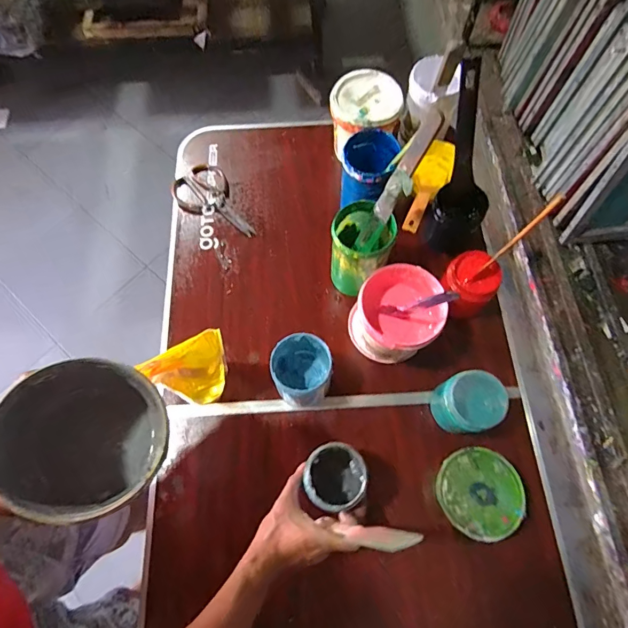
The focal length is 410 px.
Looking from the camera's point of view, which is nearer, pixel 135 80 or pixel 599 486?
pixel 599 486

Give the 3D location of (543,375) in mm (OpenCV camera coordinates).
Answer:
(767, 204, 1369)

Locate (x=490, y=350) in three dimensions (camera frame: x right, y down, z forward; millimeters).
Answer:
(304, 63, 707)

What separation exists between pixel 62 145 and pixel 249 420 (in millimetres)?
1772

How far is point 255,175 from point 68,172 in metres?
1.352

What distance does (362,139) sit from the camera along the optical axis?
68.7 centimetres

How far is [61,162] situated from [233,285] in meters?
1.506

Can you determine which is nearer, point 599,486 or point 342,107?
point 342,107

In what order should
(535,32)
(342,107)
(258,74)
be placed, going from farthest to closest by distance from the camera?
(258,74)
(535,32)
(342,107)

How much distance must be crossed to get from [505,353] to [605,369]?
0.815 metres

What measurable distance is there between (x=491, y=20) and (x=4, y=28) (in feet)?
6.450

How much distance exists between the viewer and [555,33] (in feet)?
4.352

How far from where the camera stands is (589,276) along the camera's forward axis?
139.2 cm

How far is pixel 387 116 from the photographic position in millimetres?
727

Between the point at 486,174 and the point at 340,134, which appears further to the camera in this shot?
the point at 486,174

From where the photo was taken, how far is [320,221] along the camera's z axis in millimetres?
799

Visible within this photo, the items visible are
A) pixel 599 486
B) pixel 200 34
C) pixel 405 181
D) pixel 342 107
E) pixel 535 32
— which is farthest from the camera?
pixel 200 34

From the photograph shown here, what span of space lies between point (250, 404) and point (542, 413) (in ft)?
3.635

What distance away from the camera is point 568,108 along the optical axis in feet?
4.566

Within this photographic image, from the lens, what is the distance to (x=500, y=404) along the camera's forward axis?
22.07 inches

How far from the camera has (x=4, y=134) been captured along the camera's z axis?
1728mm

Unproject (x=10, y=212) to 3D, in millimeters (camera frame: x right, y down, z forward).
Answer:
(-1255, -419, 1699)

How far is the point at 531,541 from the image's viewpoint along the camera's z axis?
0.582 m
